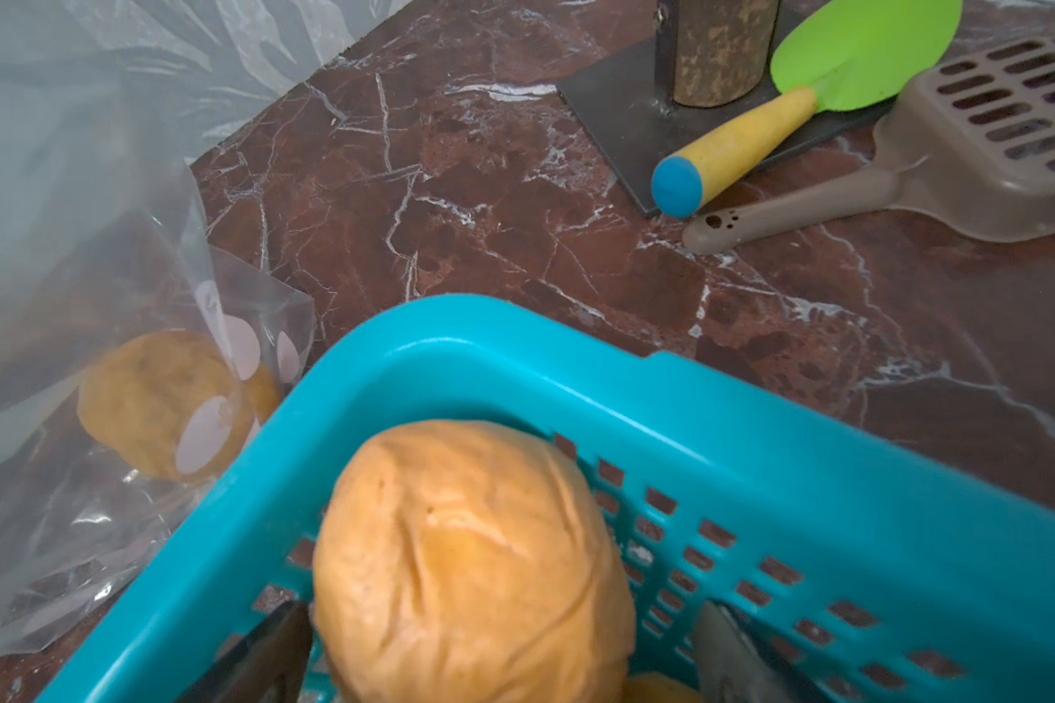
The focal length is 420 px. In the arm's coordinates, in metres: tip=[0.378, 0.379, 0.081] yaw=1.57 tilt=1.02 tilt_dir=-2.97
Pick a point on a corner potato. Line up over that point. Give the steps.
Corner potato: at (470, 553)
Going straight down, the gripper lands at: (501, 619)
Offset right in the image ≈ 0.004 m
Offset up in the image ≈ 0.007 m
Image right, in the arm's axes = (cos(yaw), sin(yaw)) = (cos(1.57), sin(1.57)) = (0.001, 1.000)
Image up, in the arm's axes = (-sin(yaw), cos(yaw)) = (-1.000, 0.001)
Move = offset right × image right + offset up × image up = 0.004 × (0.001, 1.000) + 0.007 × (-1.000, 0.001) = (-0.007, 0.004) m
Target = tip + move = (0.378, 0.379) + (-0.007, 0.004) = (0.371, 0.383) m
Distance to move = √((-0.007)² + 0.004²) = 0.008 m
Lined up before the move (within 0.02 m)? 0.008 < 0.02, so yes
